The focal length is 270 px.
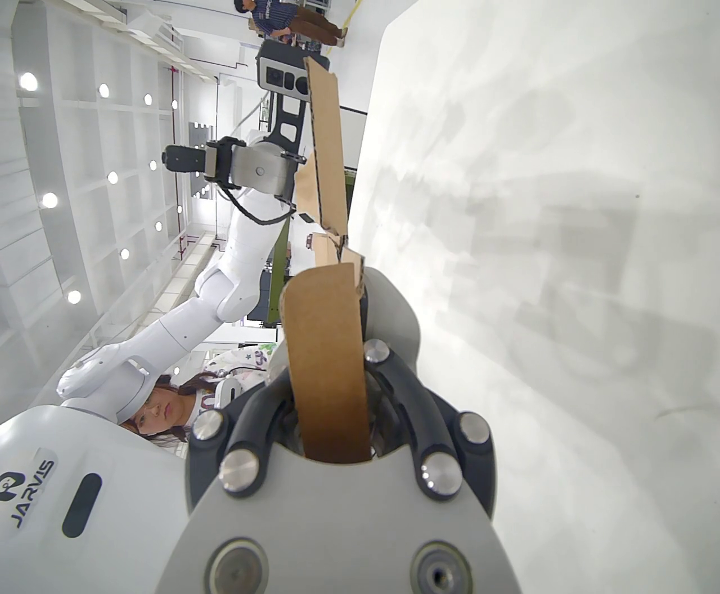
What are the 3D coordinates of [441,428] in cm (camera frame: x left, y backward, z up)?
(-2.2, -6.6, -3.7)

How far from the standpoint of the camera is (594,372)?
0.500 feet

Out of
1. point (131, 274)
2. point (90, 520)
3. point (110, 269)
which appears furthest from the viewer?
point (131, 274)

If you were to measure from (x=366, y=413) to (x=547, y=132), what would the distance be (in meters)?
0.231

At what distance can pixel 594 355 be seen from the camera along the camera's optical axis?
0.153 meters

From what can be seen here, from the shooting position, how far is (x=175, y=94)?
5.128 meters

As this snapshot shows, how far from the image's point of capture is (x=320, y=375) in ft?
0.267

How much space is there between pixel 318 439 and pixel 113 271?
6089 millimetres

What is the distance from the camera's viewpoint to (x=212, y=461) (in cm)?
6.1

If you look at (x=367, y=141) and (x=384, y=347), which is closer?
(x=384, y=347)

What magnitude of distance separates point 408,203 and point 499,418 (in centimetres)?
29.4

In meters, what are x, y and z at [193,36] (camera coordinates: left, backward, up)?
(2.572, -3.929, 3.883)

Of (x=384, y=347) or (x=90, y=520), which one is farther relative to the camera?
(x=90, y=520)

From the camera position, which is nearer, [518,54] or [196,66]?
[518,54]

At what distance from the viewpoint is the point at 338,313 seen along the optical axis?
0.268 ft

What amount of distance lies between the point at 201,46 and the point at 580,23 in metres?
6.634

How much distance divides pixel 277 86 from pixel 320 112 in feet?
0.637

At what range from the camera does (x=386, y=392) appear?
8.2cm

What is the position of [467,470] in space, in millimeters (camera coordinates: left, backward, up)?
(-27, -61, -45)

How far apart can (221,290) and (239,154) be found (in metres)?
0.340

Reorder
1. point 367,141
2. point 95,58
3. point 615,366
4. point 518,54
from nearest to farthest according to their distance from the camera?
point 615,366
point 518,54
point 367,141
point 95,58

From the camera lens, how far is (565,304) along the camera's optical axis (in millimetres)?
173

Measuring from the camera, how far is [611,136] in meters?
0.146
